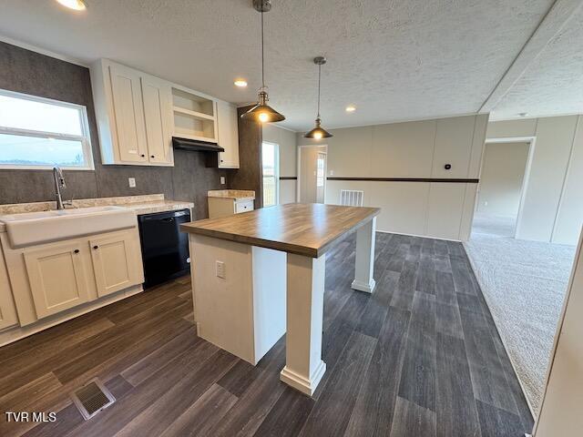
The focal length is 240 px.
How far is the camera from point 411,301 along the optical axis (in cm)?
241

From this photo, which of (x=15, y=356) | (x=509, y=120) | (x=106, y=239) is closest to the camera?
(x=15, y=356)

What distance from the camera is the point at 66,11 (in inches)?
64.6

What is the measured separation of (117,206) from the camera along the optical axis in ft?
8.65

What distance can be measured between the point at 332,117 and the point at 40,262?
452cm

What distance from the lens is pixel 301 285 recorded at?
51.5 inches

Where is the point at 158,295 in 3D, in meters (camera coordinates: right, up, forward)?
(-1.40, -0.81, 2.49)

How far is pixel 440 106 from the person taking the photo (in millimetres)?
3750

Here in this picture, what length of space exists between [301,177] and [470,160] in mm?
3806

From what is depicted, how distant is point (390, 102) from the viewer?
3545mm

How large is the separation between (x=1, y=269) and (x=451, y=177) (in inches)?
232

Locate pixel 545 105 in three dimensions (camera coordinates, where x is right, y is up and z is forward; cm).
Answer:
(386, 172, 358)

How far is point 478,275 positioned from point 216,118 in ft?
13.9

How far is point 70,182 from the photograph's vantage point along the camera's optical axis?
2.39 metres

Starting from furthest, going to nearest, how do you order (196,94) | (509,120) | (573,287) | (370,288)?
(509,120) > (196,94) > (370,288) > (573,287)

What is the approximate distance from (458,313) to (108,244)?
131 inches

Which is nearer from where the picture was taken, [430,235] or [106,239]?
[106,239]

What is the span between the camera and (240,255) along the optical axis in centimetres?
149

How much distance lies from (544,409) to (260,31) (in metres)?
2.78

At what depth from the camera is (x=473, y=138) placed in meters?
4.21

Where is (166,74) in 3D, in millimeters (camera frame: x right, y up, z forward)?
(-1429, 1647, 2688)

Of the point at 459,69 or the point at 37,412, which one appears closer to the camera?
the point at 37,412

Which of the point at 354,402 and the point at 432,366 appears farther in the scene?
the point at 432,366
